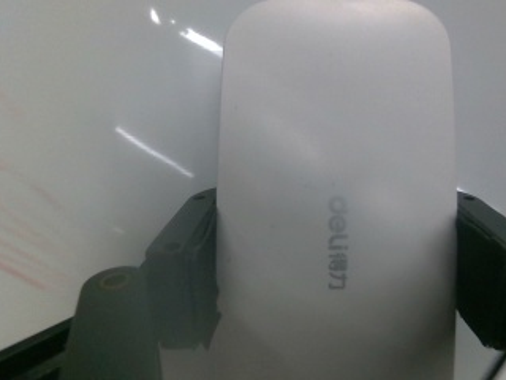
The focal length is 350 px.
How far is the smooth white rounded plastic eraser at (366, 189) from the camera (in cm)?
8.5
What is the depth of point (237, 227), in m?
0.083
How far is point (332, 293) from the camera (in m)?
0.081
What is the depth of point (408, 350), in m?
0.082
